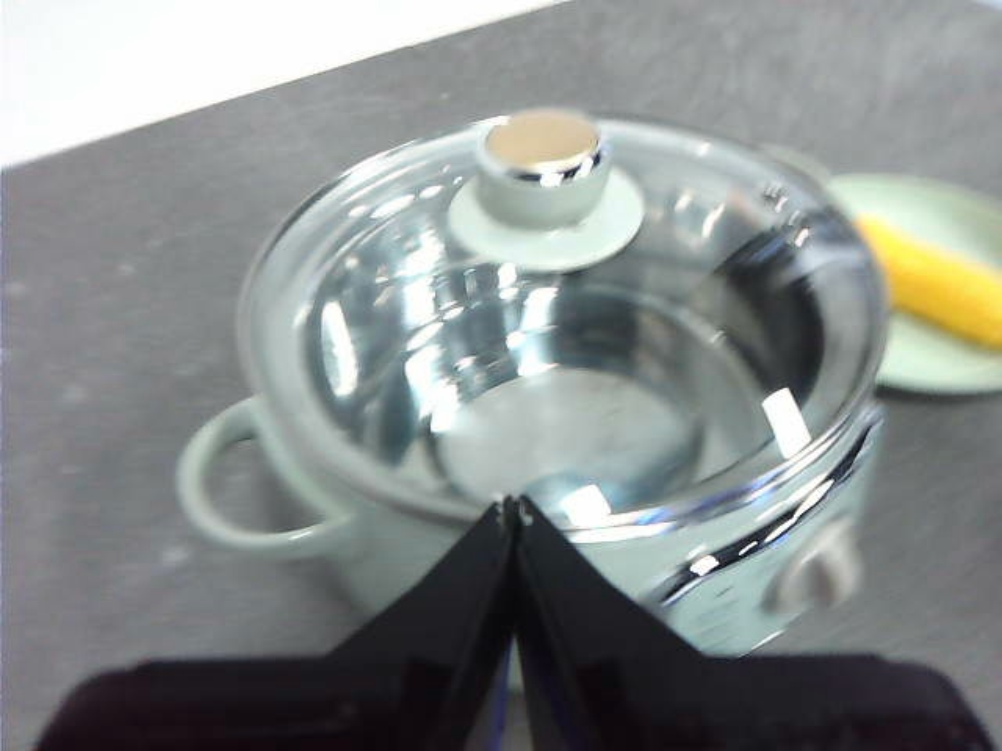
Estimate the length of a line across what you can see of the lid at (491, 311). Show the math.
Actual size ~ 23.6 cm
Opposite edges: (247, 287), (881, 351)
Apparent size = sqrt((881 - 247)**2 + (351 - 287)**2) = 637 px
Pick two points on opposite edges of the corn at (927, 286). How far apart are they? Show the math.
Actual size ~ 3.9 cm
Opposite edges: (916, 313), (943, 250)
Apparent size = sqrt((943 - 916)**2 + (313 - 250)**2) = 69 px
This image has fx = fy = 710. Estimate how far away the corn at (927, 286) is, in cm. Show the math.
Distance = focal length * actual size / apparent size = 710 * 3.9 / 69 = 40.1 cm
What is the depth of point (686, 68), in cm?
68.4
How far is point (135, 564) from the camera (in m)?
0.36
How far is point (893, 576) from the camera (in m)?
0.33
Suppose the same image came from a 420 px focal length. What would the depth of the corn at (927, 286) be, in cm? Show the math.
Distance = focal length * actual size / apparent size = 420 * 3.9 / 69 = 23.7 cm
